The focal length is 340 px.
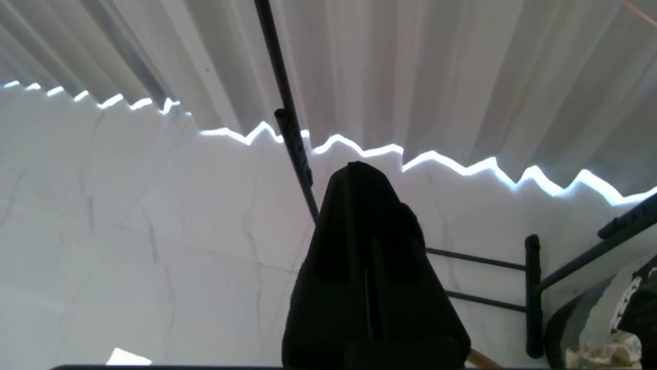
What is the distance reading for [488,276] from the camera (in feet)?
3.818

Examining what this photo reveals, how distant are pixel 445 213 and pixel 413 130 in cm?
34.5

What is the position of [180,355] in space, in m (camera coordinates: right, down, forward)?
(-0.506, 0.579, 1.143)

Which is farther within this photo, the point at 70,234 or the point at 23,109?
the point at 23,109

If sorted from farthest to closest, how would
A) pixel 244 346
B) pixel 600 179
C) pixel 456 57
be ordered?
pixel 600 179
pixel 244 346
pixel 456 57

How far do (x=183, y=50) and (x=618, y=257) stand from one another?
5.688 feet

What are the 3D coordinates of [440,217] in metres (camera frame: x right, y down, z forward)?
(0.441, 0.115, 1.286)

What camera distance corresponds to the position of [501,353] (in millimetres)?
1040

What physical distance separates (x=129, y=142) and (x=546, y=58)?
173.6 cm

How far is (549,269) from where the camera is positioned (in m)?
1.146

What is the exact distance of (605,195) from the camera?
1.249 metres

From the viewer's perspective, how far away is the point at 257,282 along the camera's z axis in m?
1.245

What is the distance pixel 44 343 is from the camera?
121.2 centimetres

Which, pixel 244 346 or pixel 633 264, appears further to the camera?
pixel 244 346

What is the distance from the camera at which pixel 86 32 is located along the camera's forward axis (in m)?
1.416

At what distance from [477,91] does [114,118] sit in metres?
1.702

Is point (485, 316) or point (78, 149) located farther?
point (78, 149)

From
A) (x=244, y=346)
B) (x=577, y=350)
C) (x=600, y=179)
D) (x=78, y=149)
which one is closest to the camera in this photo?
(x=577, y=350)

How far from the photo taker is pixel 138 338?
1189 millimetres

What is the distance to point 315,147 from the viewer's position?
58.80 inches

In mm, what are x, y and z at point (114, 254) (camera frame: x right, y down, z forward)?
(-874, 275, 1361)

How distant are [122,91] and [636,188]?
2.309 meters

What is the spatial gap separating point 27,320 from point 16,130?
3.506ft
